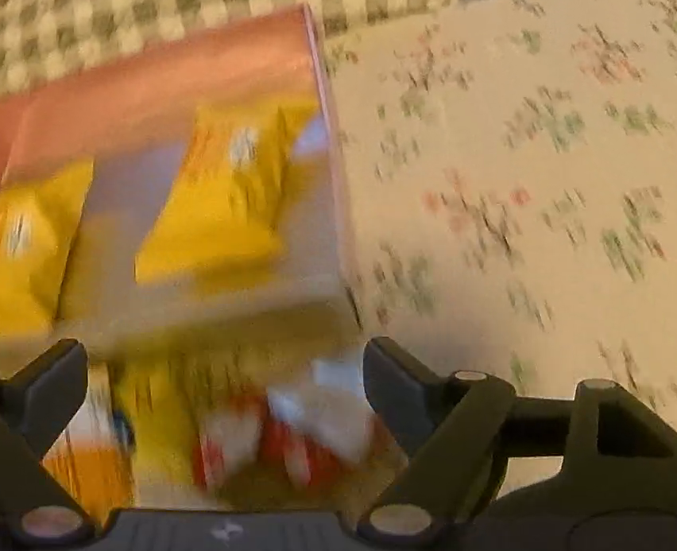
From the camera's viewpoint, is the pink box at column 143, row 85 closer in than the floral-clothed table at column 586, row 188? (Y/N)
N.
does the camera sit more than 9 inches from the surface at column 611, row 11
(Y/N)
Y.
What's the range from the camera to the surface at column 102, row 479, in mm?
211 millimetres.
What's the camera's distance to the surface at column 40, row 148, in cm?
37.6 centimetres.
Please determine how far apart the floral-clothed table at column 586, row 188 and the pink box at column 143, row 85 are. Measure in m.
0.278 metres.
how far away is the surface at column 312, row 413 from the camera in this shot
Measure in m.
0.214 metres.
